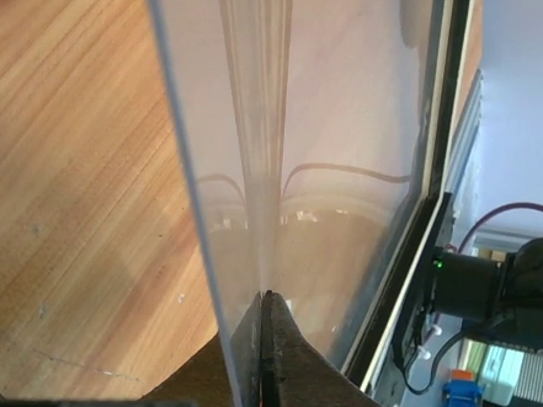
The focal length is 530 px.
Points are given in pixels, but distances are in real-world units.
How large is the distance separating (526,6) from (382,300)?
1.457 ft

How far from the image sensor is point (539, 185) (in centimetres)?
78.0

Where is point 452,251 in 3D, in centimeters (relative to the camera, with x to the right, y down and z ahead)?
(19.0, 5.1, 55.9)

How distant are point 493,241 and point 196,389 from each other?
79.8 centimetres

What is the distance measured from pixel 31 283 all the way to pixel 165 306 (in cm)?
5.4

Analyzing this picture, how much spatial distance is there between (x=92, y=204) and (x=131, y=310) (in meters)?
0.036

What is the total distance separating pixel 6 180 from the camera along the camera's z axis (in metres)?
0.113

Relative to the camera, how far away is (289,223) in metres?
0.238

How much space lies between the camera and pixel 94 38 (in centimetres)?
13.0

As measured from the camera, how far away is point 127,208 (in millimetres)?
147

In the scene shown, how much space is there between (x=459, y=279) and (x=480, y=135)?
324 millimetres

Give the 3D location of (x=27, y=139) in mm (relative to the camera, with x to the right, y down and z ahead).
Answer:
(-53, -14, 117)

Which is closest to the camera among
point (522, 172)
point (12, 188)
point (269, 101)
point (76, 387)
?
point (12, 188)

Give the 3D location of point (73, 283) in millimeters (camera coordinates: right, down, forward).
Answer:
(-50, 20, 133)

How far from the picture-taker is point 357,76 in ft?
0.957

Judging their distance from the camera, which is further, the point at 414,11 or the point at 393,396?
the point at 393,396

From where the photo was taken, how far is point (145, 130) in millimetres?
151

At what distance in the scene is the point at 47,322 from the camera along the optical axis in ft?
0.417

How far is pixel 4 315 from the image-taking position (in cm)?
11.6

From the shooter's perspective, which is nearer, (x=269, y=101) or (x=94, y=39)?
(x=94, y=39)

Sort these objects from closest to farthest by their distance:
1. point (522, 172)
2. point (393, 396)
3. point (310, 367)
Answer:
point (310, 367) < point (393, 396) < point (522, 172)

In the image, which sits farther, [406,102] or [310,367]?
[406,102]
